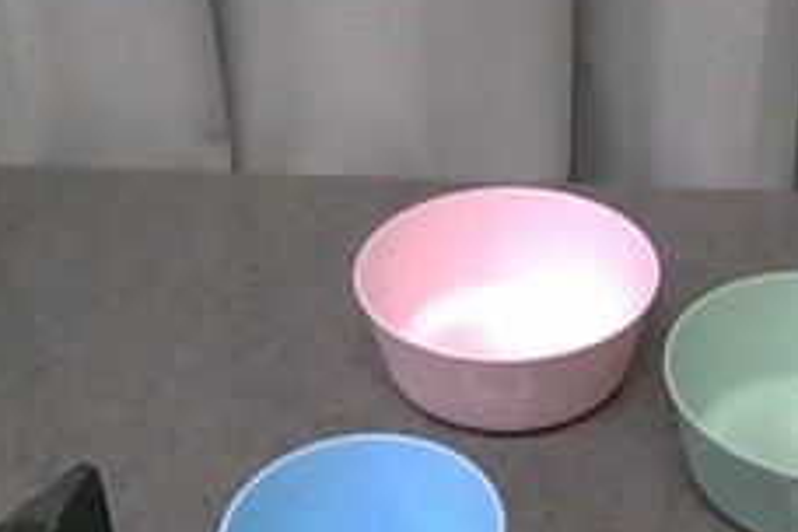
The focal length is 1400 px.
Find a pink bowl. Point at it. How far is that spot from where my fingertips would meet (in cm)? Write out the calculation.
Where the fingertips would meet: at (651, 505), depth ≈ 10.0 cm
Pink bowl: at (505, 295), depth ≈ 60.8 cm
Ahead = object depth − fingertip depth = 60.8 − 10.0 = 50.8 cm
Right of the fingertips ≈ -2.4 cm
Down from the fingertips ≈ 2.2 cm
Total distance = √(ahead² + right² + down²) = √(50.8² + (-2.4)² + 2.2²) = 50.9 cm
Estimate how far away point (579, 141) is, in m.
0.734
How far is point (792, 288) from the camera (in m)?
0.547
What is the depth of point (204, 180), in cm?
71.3
